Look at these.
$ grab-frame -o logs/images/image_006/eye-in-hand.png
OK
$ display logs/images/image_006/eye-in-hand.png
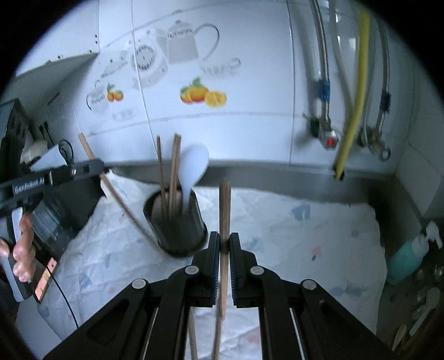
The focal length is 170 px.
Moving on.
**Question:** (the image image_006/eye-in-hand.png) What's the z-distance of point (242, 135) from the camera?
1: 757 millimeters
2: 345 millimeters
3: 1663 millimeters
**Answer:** 2

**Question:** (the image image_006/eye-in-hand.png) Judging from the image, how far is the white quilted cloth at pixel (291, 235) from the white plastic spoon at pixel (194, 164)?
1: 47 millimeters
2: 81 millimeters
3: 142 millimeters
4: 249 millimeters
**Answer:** 4

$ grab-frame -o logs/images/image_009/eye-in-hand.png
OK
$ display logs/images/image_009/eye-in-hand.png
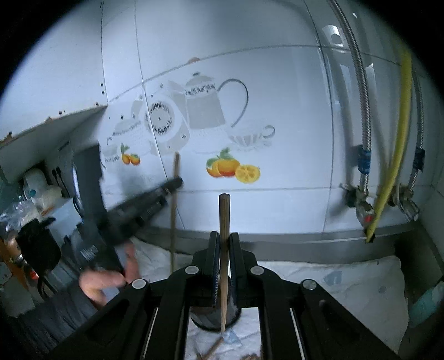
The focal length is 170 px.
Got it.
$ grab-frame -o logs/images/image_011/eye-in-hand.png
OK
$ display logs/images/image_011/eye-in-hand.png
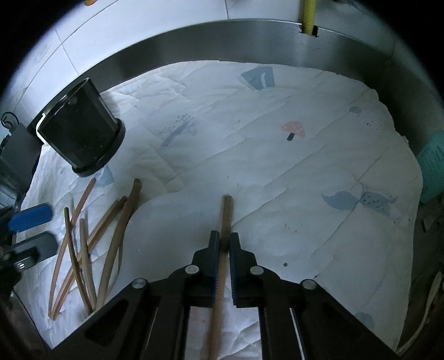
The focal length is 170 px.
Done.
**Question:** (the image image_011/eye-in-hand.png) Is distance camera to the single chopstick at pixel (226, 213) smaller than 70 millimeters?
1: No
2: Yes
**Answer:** 1

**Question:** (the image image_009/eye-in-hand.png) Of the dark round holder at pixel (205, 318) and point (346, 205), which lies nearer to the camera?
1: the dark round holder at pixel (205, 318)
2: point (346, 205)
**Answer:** 1

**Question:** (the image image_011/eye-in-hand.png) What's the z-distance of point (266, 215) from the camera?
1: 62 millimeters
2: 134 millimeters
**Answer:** 2

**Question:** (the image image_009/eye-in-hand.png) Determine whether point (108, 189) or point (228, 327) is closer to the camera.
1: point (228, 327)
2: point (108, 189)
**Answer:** 1

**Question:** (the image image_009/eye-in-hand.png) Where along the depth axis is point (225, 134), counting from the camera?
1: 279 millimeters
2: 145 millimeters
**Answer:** 1

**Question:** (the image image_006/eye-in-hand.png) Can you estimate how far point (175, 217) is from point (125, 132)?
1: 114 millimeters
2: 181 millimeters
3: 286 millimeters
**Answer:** 3

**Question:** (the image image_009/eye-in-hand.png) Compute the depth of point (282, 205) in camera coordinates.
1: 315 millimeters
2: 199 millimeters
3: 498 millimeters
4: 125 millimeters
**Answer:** 1

